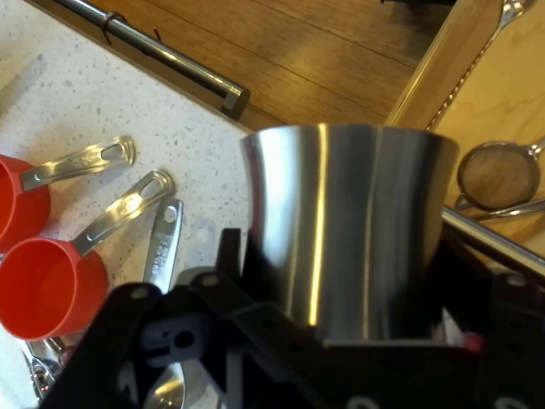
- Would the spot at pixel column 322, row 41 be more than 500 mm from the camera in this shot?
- yes
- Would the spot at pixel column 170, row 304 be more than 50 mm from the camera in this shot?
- yes
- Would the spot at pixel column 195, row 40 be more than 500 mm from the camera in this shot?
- yes
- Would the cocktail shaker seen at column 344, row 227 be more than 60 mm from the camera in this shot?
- yes
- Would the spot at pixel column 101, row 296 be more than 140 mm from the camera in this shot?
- yes
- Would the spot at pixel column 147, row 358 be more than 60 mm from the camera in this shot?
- yes
